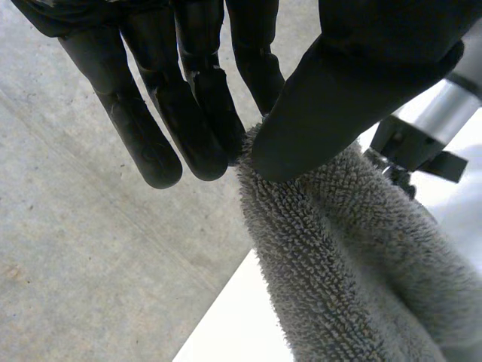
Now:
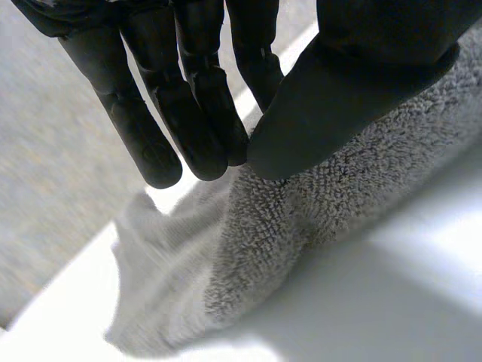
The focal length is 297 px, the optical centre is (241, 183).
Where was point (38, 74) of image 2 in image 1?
[89, 267]
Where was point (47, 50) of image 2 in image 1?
[98, 246]
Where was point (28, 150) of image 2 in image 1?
[78, 337]
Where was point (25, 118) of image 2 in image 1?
[78, 307]
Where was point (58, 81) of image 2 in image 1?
[105, 270]
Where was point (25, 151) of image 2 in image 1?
[75, 339]
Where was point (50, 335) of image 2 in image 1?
out of view
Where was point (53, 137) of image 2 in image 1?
[99, 320]
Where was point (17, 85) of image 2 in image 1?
[73, 280]
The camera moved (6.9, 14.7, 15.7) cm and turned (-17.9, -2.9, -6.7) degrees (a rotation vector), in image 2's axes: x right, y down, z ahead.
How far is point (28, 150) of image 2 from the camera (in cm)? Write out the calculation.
In image 1: (78, 337)
Lens distortion: small
Without the rotation = (78, 337) rotated by (17.9, 2.9, 6.7) degrees = (101, 214)
Disparity in x = 101 - 28 = 73 px
Pixels from centre = 101 - 241 = -140 px
Depth = (focal length × move right - pixels from centre × move ahead) / disparity = (297 × 6.9 - (-140) × 15.7) / 73 = (2049.3 - (-2198)) / 73 = 4247.3 / 73 = 58.2 cm
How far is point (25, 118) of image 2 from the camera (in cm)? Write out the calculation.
In image 1: (78, 307)
Lens distortion: small
Without the rotation = (78, 307) rotated by (17.9, 2.9, 6.7) degrees = (100, 189)
Disparity in x = 100 - 25 = 75 px
Pixels from centre = 100 - 241 = -141 px
Depth = (focal length × move right - pixels from centre × move ahead) / disparity = (297 × 6.9 - (-141) × 15.7) / 75 = (2049.3 - (-2213.7)) / 75 = 4263 / 75 = 56.8 cm
